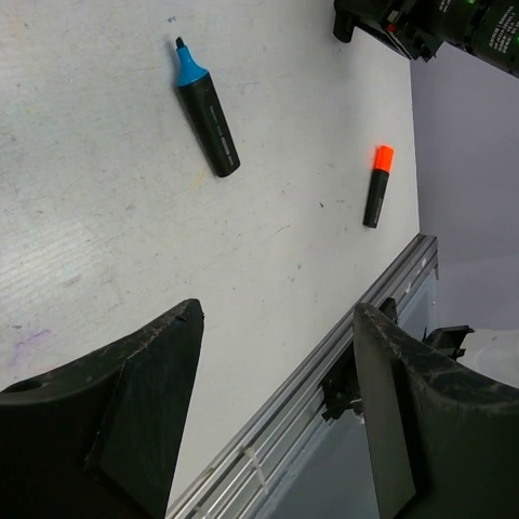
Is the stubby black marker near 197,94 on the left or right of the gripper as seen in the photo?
Left.
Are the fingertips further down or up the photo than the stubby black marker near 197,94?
Down.
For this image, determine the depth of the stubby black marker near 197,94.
0.291 metres.
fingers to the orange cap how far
0.443 metres.
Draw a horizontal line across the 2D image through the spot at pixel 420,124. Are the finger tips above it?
No.
